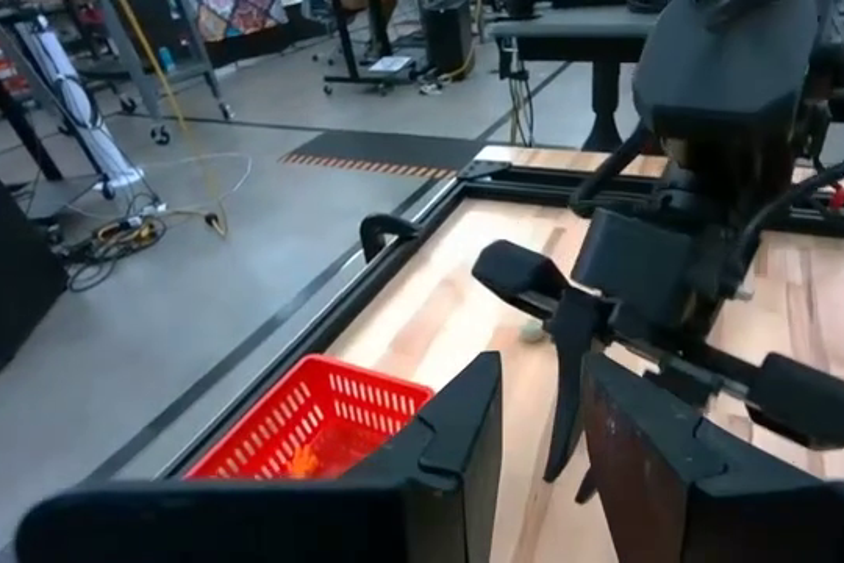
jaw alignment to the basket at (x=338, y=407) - left: 132 millimetres, down: 163 millimetres
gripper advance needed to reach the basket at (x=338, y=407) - 234 millimetres
